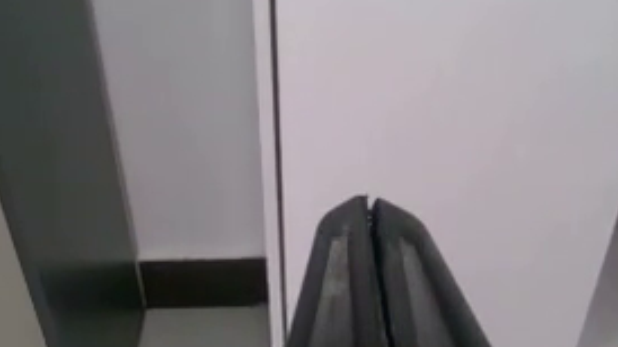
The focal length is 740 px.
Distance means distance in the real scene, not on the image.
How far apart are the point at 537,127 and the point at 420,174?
72 mm

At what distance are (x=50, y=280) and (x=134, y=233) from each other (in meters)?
0.25

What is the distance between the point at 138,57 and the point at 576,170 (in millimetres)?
389

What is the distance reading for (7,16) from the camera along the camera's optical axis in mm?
457

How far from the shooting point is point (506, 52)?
407 mm

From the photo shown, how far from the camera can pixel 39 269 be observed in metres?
0.48

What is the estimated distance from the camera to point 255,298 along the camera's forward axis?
0.81 meters

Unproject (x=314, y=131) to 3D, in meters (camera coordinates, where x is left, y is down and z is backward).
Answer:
(-0.003, -0.023, -0.431)

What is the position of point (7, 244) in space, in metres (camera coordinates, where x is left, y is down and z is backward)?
(0.191, 0.045, -0.466)

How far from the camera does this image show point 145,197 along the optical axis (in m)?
0.74

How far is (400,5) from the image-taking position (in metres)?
0.39

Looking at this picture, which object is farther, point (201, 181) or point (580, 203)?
point (201, 181)

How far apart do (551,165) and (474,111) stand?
2.49 inches

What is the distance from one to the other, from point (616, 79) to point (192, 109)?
38.9 cm

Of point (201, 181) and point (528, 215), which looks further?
point (201, 181)

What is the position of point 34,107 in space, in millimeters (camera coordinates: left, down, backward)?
(183, -43, -500)

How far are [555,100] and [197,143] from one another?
376 mm

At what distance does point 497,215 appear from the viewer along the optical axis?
46.6 centimetres

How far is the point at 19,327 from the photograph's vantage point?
50.3 cm

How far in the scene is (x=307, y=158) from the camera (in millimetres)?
441
